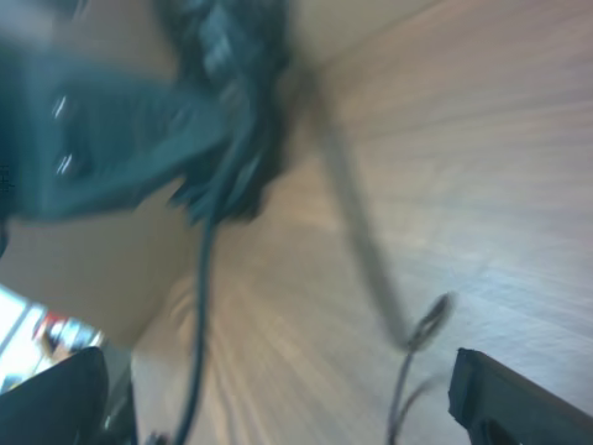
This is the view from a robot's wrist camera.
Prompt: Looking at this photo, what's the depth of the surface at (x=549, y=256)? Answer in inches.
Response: Its depth is about 10.1 inches.

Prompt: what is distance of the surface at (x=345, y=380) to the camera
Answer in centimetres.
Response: 33.6 centimetres, roughly.

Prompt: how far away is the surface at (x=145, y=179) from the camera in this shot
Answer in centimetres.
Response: Roughly 14.6 centimetres from the viewpoint.

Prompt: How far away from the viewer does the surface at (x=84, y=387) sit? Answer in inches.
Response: Roughly 3.2 inches.

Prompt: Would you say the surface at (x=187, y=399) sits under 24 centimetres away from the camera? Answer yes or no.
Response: No.

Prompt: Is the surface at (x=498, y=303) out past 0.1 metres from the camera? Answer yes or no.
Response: Yes.

